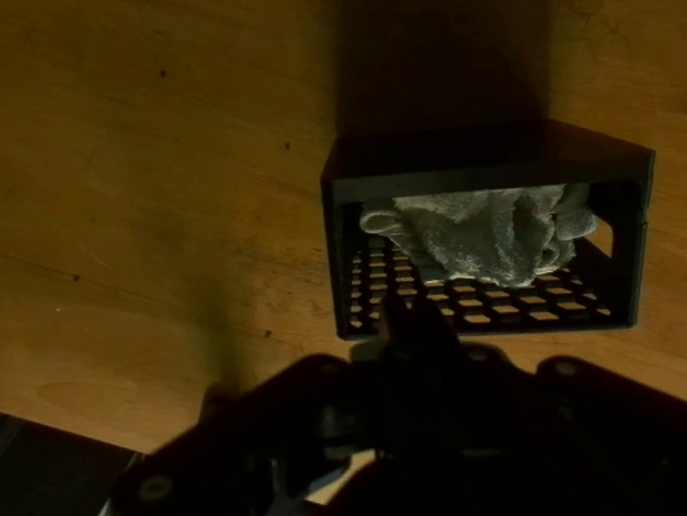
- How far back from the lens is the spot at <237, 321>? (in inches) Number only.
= 15.8
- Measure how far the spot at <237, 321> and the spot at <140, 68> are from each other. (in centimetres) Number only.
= 19.2
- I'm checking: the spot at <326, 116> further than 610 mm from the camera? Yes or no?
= no
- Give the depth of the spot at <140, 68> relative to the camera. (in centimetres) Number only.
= 33.9
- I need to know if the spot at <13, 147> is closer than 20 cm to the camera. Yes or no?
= no
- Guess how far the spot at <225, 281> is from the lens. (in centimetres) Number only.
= 39.1
